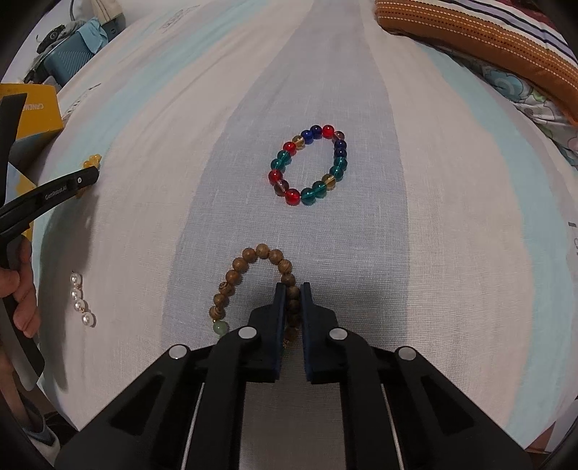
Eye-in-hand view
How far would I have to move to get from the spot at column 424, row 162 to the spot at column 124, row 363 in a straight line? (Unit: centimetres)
Around 27.8 centimetres
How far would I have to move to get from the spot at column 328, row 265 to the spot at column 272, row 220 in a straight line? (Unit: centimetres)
Around 4.4 centimetres
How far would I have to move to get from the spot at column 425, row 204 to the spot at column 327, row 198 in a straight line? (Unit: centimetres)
Around 7.4 centimetres
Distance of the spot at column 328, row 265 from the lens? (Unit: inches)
Around 5.0 inches
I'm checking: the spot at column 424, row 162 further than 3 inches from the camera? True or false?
True
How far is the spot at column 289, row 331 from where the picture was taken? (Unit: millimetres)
Around 112 millimetres
